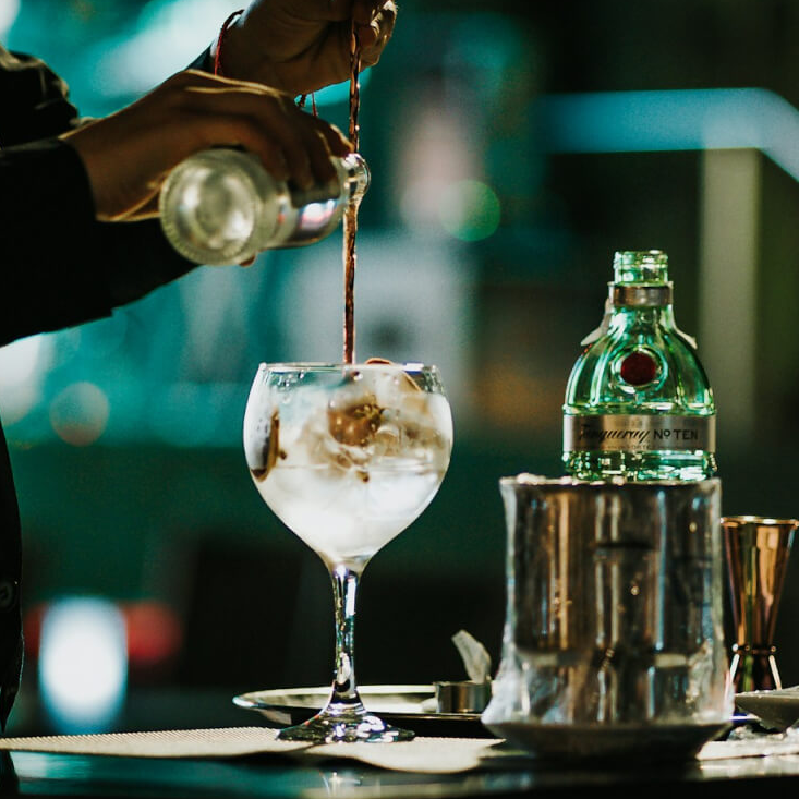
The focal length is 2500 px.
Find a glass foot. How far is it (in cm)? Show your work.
Location: (344, 729)
Endpoints: (276, 735), (412, 730)
Size in the image = sqrt((412 - 276)**2 + (735 - 730)**2) = 136 px
Physical size ~ 7.5 cm
Distance from the camera = focal length * physical size / size in the image = 2500 * 7.5 / 136 = 137.9 cm
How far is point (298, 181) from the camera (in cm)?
131.6
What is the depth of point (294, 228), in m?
1.338
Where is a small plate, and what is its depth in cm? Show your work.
Location: (376, 701)
Endpoints: (235, 697), (479, 718)
Size in the image = sqrt((479 - 235)**2 + (718 - 697)**2) = 245 px
Physical size ~ 15.0 cm
Distance from the camera = focal length * physical size / size in the image = 2500 * 15.0 / 245 = 153.1 cm
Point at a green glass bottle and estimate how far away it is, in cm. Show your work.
Location: (640, 387)
Endpoints: (640, 251), (640, 480)
Size in the image = 480 - 251 = 229 px
Physical size ~ 15.4 cm
Distance from the camera = focal length * physical size / size in the image = 2500 * 15.4 / 229 = 168.1 cm
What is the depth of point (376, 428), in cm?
137.2
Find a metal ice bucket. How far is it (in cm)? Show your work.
Location: (612, 617)
Endpoints: (607, 749), (616, 484)
Size in the image = sqrt((616 - 607)**2 + (749 - 484)**2) = 265 px
Physical size ~ 13.2 cm
Distance from the camera = focal length * physical size / size in the image = 2500 * 13.2 / 265 = 124.5 cm
